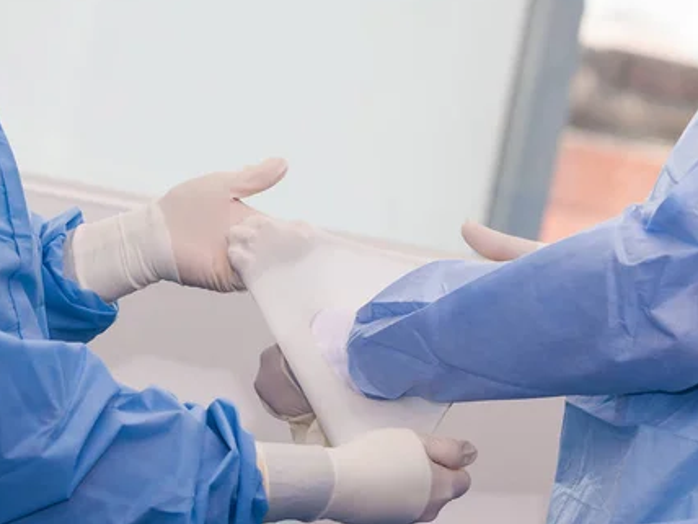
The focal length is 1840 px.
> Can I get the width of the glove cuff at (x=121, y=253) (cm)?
8.7cm
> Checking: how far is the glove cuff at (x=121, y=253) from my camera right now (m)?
1.494m
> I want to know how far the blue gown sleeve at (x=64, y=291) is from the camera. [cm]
144.7cm
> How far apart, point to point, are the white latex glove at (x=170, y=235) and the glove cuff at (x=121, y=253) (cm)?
4.2cm
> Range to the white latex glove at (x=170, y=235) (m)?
1.494m
